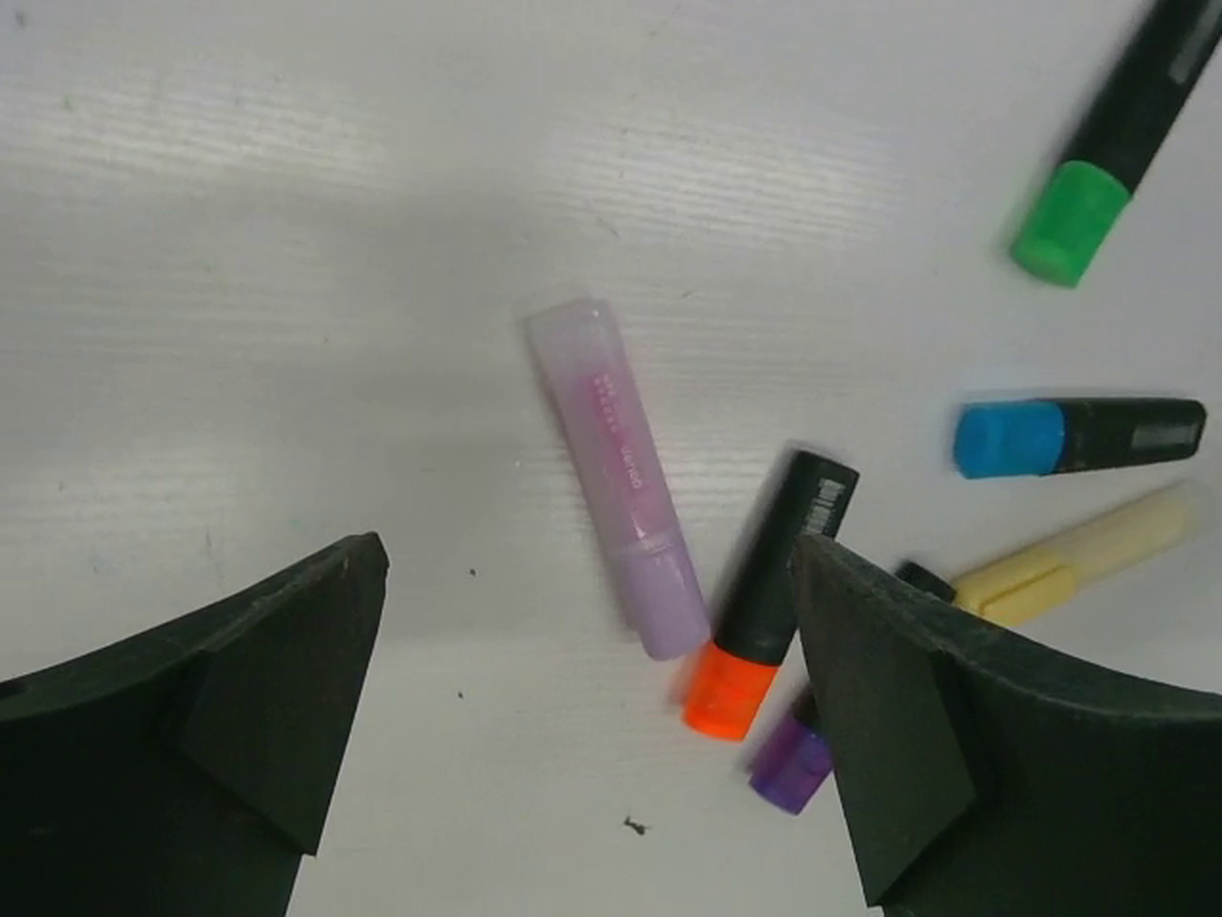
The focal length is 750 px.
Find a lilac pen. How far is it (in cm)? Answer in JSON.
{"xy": [575, 339], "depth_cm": 22.0}
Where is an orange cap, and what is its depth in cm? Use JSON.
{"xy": [732, 686], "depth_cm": 25.9}
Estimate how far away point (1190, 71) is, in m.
0.230
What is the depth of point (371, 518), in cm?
22.3
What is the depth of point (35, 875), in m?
0.065
